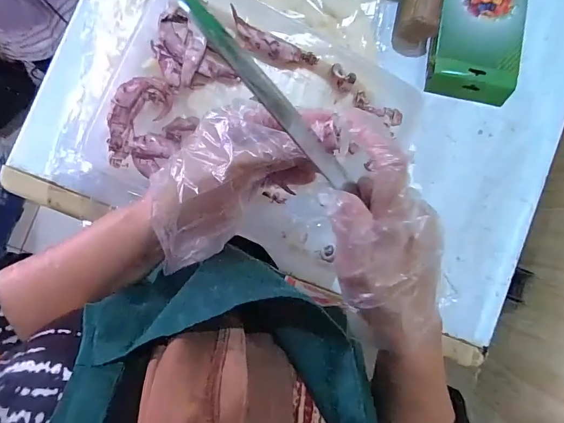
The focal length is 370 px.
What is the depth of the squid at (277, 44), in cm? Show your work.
Endpoints: (231, 11), (317, 63)
Actual size ≈ 10.5 cm
Size in the image = √((317 − 231)² + (63 − 11)²) = 100 px
Depth = focal length × actual size ÷ size in the image = 370 × 10.5 ÷ 100 = 38.9 cm
